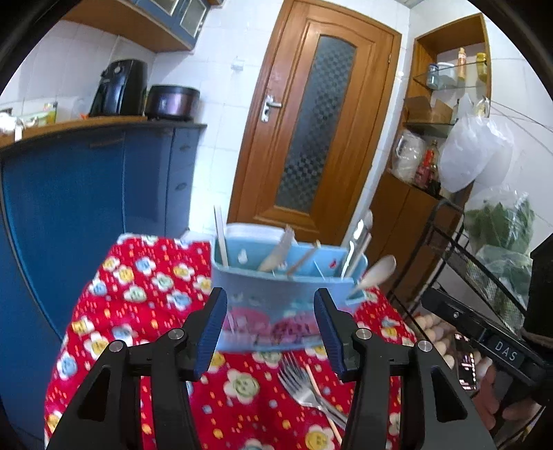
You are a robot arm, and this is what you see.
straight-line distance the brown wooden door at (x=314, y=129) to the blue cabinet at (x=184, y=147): 79.9cm
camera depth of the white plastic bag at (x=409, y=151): 98.0cm
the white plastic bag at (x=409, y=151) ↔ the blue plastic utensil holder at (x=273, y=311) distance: 124.3cm
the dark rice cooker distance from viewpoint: 88.0cm
